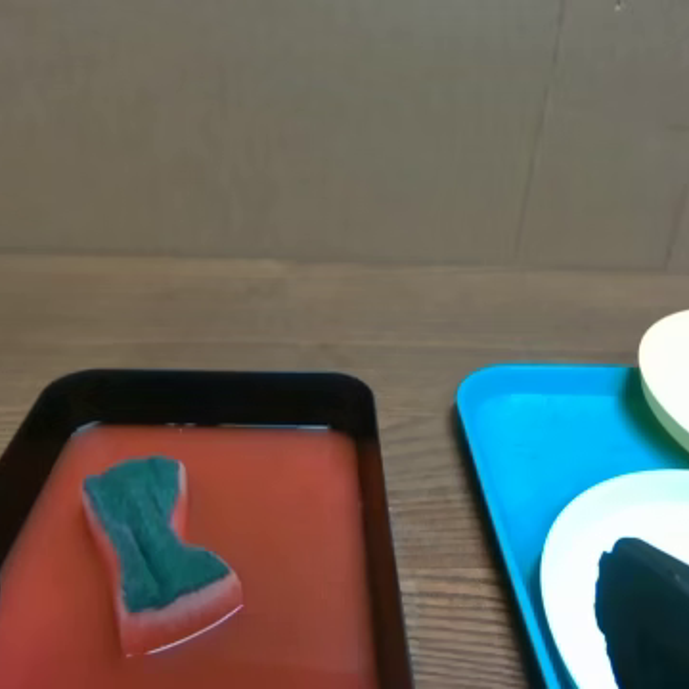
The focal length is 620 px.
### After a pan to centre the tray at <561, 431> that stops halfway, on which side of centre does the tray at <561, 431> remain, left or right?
Right

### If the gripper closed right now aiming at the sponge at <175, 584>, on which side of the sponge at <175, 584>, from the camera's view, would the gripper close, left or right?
Right

